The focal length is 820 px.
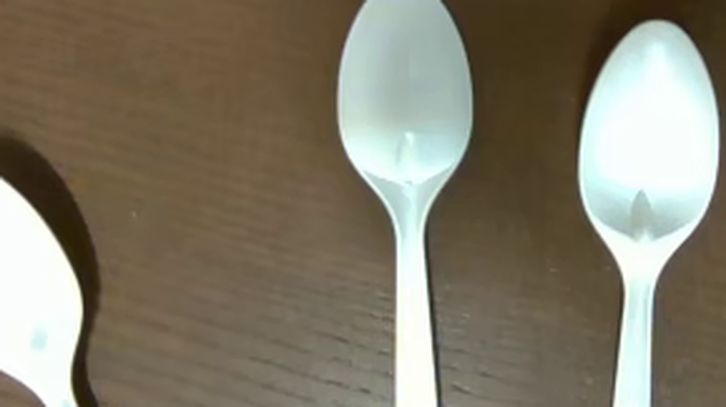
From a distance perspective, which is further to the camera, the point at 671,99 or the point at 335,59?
the point at 335,59

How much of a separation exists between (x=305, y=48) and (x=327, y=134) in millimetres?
25

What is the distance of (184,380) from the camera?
0.792ft

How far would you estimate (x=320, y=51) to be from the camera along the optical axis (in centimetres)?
23.9

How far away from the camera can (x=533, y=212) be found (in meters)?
0.227

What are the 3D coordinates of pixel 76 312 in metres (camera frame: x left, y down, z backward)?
(0.078, 0.031, -0.240)

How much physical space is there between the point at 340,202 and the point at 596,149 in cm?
7.3

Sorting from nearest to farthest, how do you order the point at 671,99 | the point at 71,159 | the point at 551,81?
1. the point at 671,99
2. the point at 551,81
3. the point at 71,159

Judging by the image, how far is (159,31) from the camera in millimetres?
247

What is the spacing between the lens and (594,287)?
0.731 feet

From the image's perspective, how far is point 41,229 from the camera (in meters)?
0.239

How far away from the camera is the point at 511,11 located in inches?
9.05

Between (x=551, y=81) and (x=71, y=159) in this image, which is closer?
(x=551, y=81)

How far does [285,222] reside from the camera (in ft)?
0.782

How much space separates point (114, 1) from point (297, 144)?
67 millimetres

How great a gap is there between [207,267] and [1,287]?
55mm

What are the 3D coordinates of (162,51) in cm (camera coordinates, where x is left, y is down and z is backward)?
(5.5, -4.3, -24.6)

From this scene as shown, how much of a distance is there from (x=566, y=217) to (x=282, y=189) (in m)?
0.081

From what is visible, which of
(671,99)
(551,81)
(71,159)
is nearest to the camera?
(671,99)

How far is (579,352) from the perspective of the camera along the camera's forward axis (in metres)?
0.223

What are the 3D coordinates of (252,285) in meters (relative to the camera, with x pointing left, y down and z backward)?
(0.030, 0.023, -0.239)
